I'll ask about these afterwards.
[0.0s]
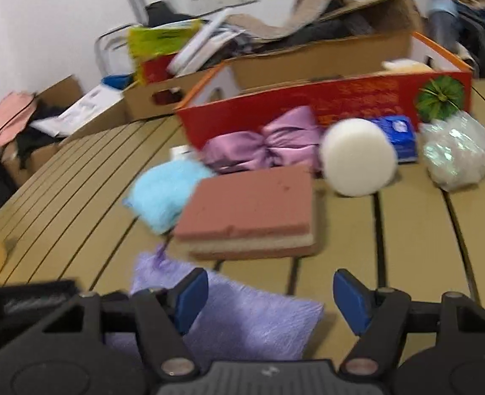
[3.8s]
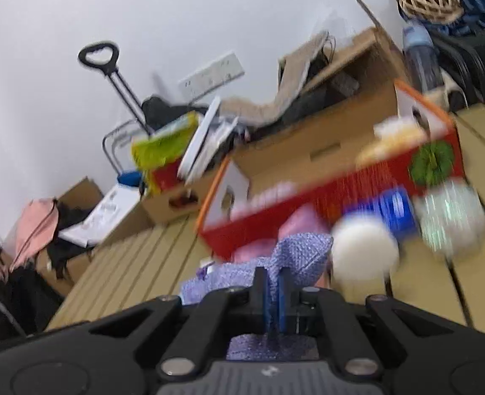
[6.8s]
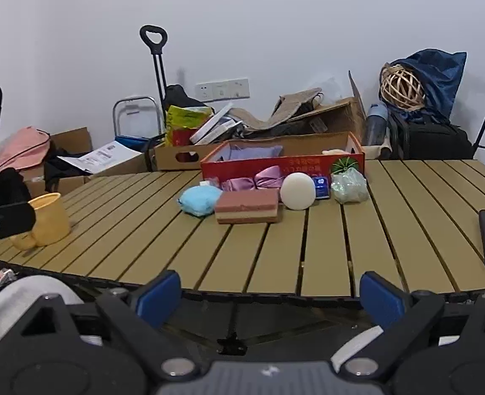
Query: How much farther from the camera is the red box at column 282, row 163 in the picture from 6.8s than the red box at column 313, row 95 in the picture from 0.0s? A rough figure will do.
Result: 0.31 metres
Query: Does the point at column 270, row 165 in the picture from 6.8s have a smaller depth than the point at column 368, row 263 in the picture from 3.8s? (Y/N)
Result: N
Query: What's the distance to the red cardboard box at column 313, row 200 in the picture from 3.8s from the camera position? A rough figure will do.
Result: 0.33 metres
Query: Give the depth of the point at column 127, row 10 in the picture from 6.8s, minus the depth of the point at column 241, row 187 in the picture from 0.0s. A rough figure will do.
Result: 1.10 metres
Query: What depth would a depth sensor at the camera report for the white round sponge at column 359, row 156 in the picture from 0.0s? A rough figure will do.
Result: 0.23 metres
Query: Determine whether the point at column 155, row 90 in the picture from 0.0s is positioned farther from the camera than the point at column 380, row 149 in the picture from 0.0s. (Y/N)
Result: Y
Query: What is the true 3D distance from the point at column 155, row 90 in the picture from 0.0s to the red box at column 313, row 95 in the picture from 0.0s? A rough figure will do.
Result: 0.37 metres
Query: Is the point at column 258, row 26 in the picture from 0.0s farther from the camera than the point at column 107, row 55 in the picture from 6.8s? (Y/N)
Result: N
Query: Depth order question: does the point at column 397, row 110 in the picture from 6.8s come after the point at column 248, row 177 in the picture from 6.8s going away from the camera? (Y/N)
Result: Y
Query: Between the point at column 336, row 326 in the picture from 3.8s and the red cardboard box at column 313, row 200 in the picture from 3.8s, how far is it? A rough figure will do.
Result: 0.26 metres
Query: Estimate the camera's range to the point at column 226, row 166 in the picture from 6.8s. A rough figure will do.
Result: 0.63 metres
